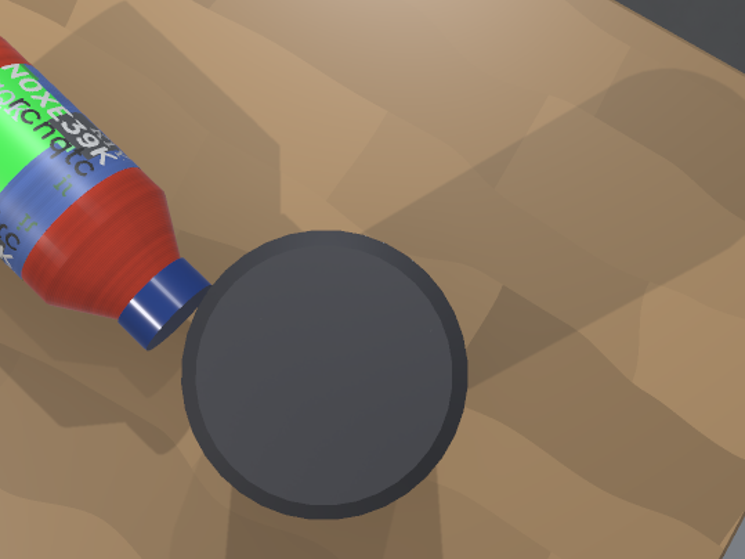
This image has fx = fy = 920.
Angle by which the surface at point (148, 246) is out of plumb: 43 degrees
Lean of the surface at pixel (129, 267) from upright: 58 degrees
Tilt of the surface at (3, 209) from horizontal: 24 degrees
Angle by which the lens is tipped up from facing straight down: 3 degrees
